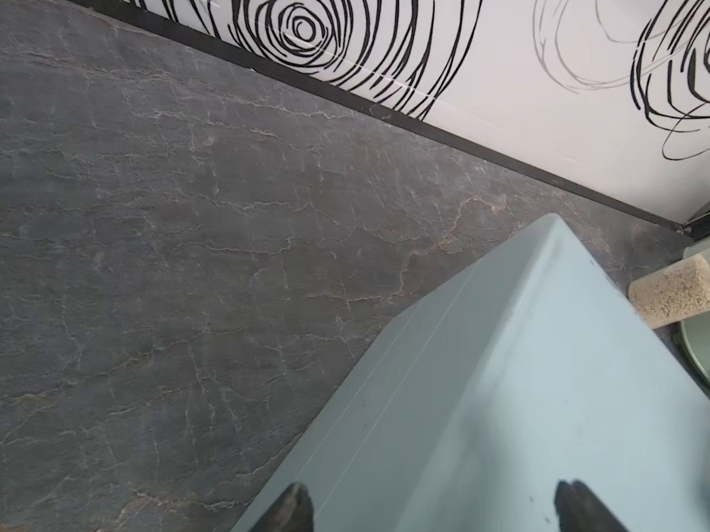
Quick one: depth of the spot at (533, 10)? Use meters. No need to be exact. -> Roughly 0.35 m.
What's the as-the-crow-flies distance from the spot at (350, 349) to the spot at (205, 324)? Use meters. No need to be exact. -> Roughly 0.09 m.
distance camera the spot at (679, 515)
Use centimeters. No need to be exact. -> Roughly 12 cm.
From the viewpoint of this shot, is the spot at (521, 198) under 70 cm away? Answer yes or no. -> Yes.
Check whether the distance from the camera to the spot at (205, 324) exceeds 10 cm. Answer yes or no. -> Yes.
